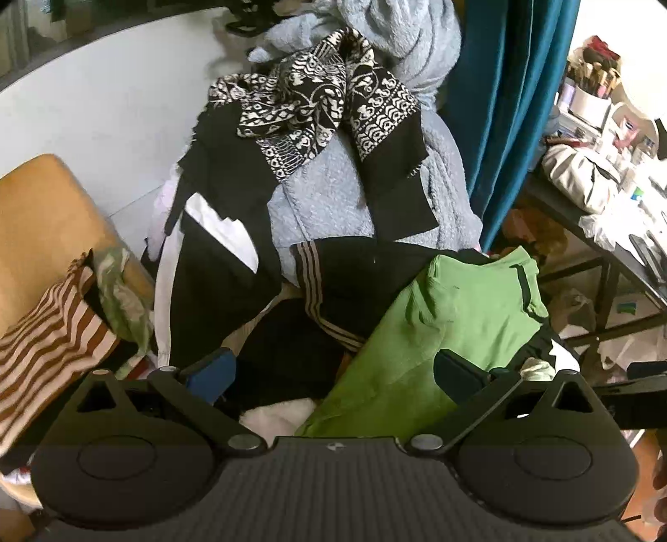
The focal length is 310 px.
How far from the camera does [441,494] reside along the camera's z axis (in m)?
0.042

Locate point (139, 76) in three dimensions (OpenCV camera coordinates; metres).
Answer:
(-0.948, -0.955, 1.098)

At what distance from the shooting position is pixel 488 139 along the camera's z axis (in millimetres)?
460

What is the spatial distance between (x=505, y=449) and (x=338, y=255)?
0.358 m

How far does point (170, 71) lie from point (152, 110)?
0.738 feet

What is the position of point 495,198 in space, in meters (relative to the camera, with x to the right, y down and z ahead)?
(0.323, -0.146, 0.560)

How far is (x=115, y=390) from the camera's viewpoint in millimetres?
66

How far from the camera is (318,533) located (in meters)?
0.036

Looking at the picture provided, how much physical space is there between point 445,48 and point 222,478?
19.44 inches

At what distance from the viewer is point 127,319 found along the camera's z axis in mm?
391

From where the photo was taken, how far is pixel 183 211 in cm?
39.9

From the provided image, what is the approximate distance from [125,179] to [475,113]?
166.9 cm

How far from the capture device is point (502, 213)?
1.884 feet

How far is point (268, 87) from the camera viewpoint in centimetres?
36.6

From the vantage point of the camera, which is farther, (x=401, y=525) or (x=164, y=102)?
(x=164, y=102)

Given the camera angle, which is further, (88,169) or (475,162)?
(88,169)

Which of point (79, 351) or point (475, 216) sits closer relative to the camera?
point (79, 351)

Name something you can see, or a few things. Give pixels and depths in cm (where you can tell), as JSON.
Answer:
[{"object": "brown-striped folded cloth", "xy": [44, 356]}, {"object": "black-and-white patterned scarf", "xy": [316, 100], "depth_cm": 30.9}, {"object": "teal curtain", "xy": [509, 104], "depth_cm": 38.5}, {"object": "tan chair", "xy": [44, 226]}, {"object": "green shirt", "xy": [451, 330], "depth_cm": 39.0}, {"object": "black-and-white garment", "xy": [208, 268], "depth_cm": 39.7}]
